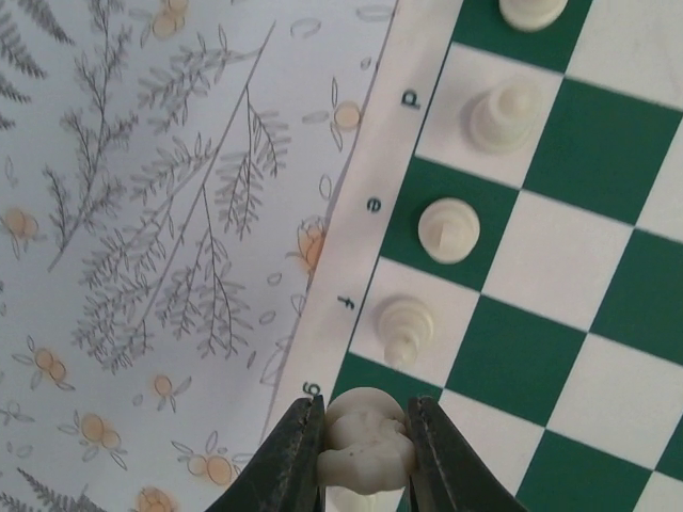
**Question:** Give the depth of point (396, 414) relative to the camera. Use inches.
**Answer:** 3.7 in

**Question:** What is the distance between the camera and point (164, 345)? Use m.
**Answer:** 0.190 m

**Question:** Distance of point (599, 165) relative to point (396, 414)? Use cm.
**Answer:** 10.5 cm

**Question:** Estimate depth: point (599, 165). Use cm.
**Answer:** 14.3 cm

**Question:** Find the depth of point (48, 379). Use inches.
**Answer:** 8.1 in

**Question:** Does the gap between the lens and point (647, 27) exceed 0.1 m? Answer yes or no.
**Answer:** yes

